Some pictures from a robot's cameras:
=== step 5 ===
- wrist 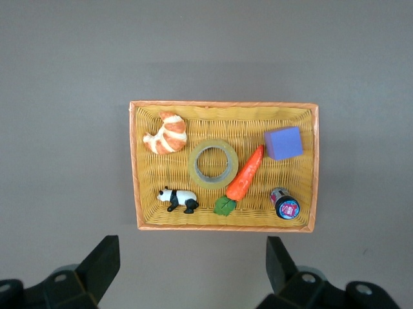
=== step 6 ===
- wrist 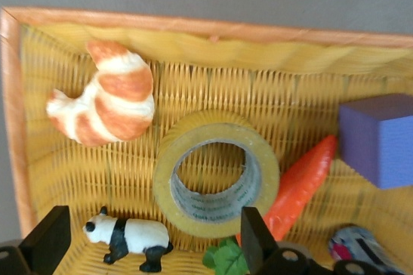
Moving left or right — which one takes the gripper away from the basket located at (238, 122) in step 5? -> Left
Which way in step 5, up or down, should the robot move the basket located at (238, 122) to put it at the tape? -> Down
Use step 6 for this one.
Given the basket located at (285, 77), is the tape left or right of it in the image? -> Left
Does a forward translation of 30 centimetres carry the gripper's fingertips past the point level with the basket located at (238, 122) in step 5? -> No
